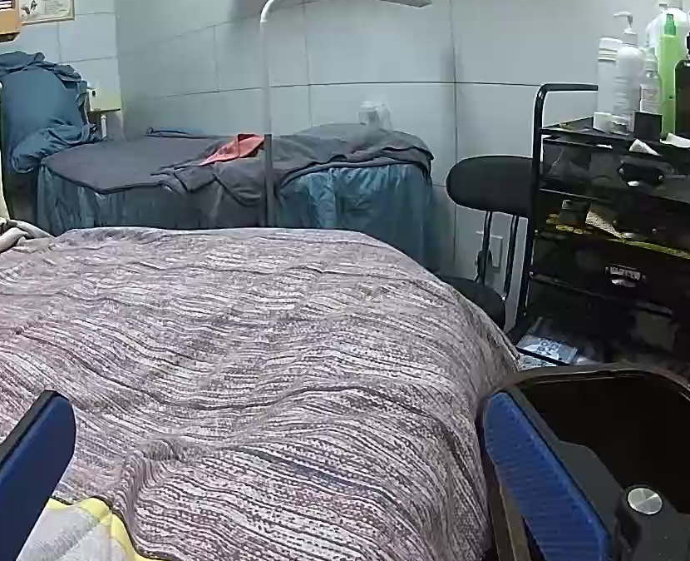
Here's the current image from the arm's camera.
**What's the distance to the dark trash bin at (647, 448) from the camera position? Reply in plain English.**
The range from the camera to the dark trash bin at (647, 448) is 40.3 cm.

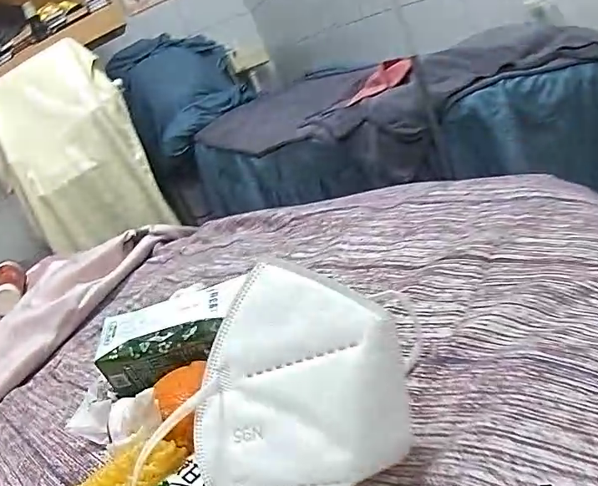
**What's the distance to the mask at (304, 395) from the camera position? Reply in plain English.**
The range from the camera to the mask at (304, 395) is 20.7 cm.

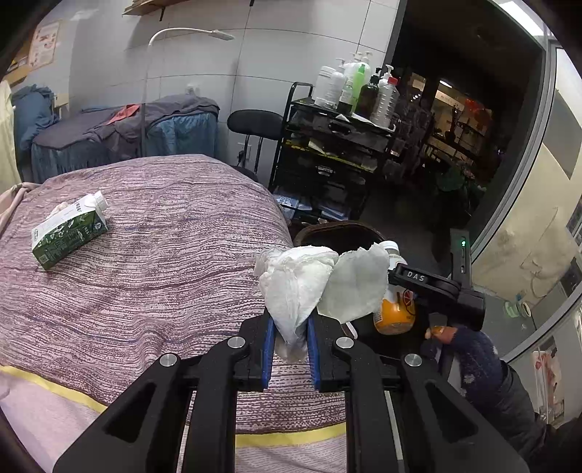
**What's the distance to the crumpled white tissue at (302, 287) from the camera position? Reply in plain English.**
The range from the camera to the crumpled white tissue at (302, 287) is 9.9 cm.

